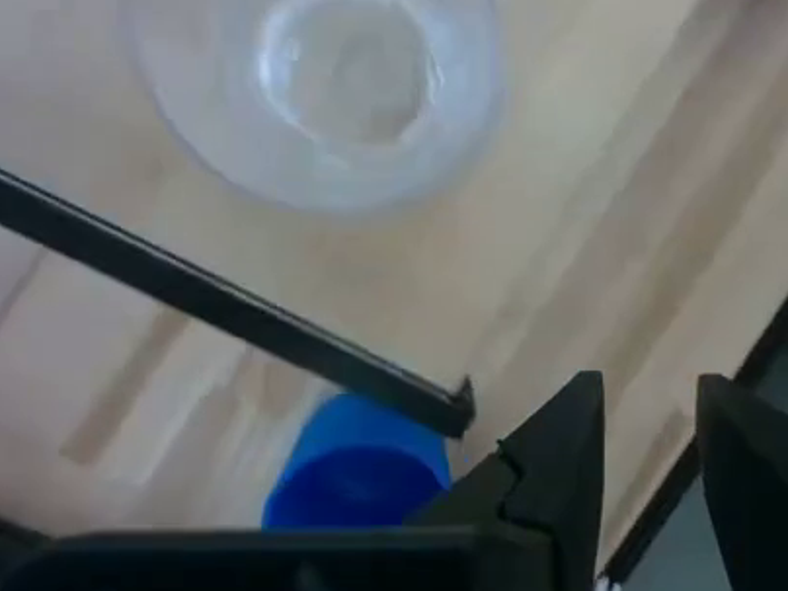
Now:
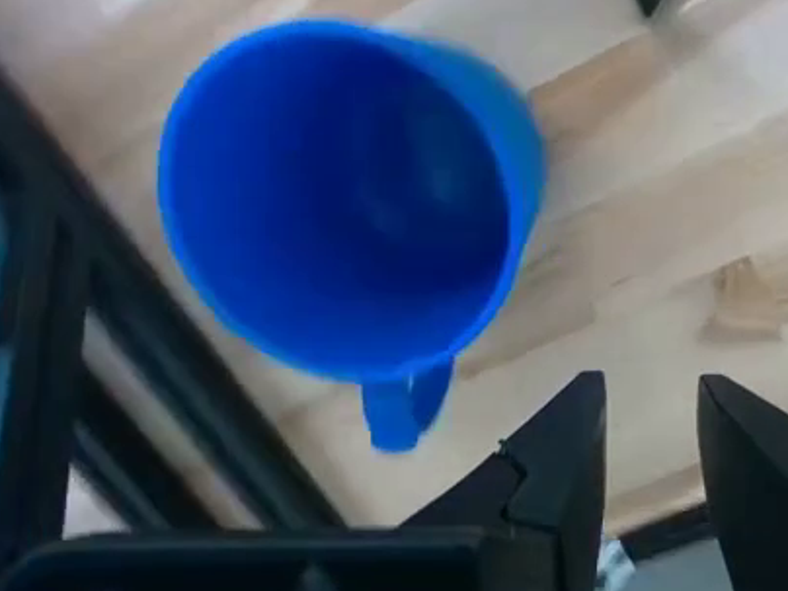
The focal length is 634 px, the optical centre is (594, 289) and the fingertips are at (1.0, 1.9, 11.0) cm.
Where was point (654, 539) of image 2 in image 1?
[621, 564]
